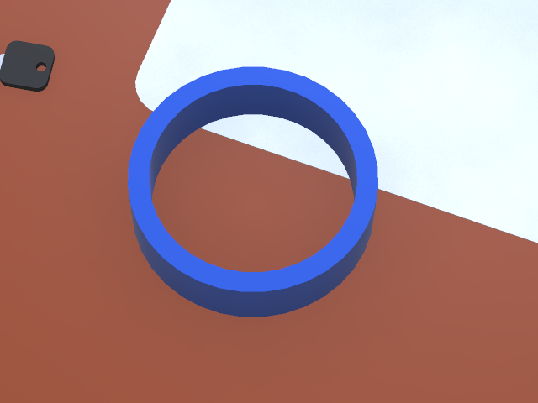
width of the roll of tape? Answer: 9.0 cm
